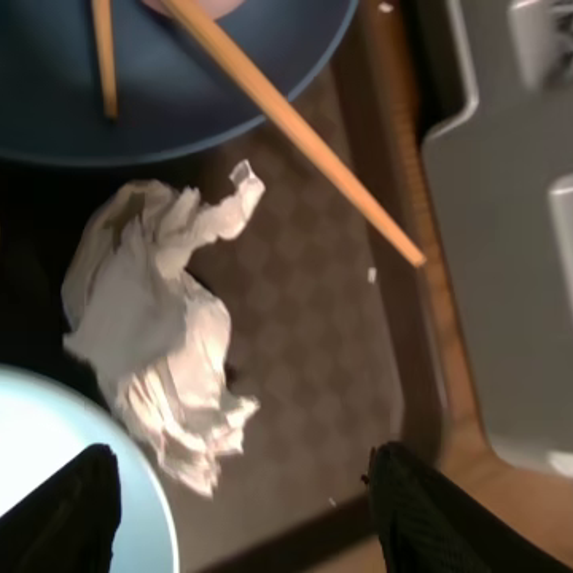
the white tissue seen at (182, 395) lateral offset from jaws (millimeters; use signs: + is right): -17
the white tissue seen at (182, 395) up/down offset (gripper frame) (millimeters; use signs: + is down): 29
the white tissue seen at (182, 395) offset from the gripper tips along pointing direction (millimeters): 59
